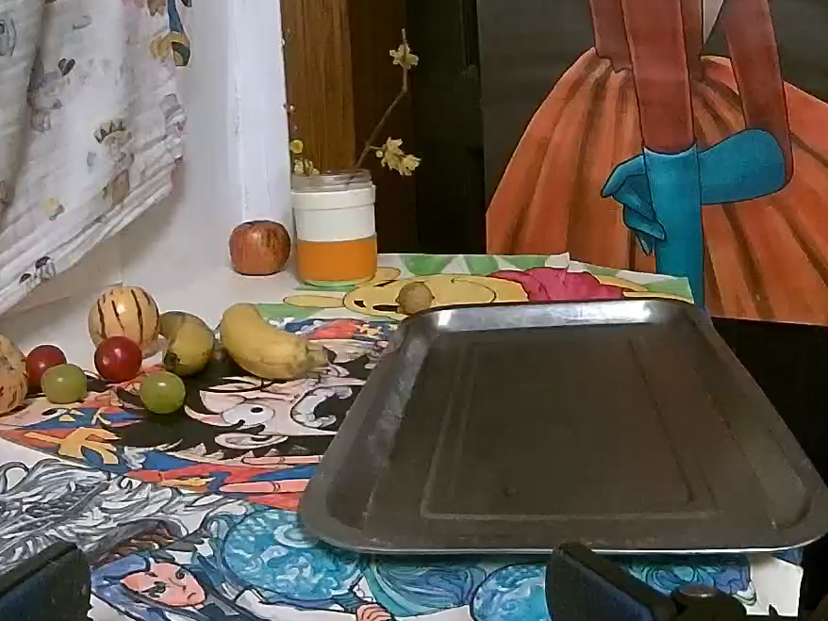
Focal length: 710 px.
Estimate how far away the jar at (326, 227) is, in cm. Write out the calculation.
Physical size ≈ 8.0 cm
Edges: (293, 230), (375, 225)
Size in pixels = √((375 - 293)² + (230 - 225)²) = 82 px
Depth = focal length × physical size / size in pixels = 710 × 8.0 / 82 = 69.3 cm
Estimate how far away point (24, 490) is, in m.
0.298
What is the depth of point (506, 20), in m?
0.818
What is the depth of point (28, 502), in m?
0.287
